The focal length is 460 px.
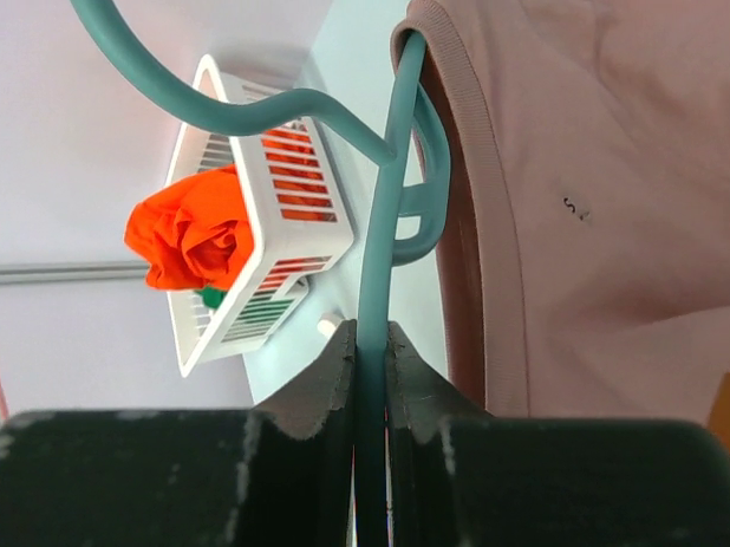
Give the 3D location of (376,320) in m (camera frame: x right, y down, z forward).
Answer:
(0.003, 0.012, 0.118)

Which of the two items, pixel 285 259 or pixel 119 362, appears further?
pixel 119 362

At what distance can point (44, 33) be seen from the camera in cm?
52.5

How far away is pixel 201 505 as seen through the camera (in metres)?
0.031

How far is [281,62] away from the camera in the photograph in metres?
0.668

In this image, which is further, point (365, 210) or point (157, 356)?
point (157, 356)

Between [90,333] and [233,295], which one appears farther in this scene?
[90,333]

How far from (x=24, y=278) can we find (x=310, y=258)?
2.084ft

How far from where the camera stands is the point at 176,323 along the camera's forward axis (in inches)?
31.69

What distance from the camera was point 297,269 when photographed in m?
0.569

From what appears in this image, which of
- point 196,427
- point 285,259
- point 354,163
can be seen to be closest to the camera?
point 196,427

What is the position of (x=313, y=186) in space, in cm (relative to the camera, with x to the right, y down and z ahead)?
(-6.3, -10.7, 57.1)

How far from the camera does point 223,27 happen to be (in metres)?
0.591

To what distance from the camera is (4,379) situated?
30.95 inches

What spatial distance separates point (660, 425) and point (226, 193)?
540 mm

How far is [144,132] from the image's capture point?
69.7 centimetres

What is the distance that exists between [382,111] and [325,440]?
51.2 centimetres

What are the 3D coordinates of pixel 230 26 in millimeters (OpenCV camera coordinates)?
(-171, -315, 593)

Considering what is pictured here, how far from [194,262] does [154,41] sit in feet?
0.914

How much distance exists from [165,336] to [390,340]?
93.3 centimetres

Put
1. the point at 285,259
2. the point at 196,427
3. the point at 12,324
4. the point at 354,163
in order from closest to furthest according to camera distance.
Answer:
1. the point at 196,427
2. the point at 285,259
3. the point at 354,163
4. the point at 12,324

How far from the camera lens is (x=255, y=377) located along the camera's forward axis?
891 mm

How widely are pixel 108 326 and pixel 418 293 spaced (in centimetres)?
70.4
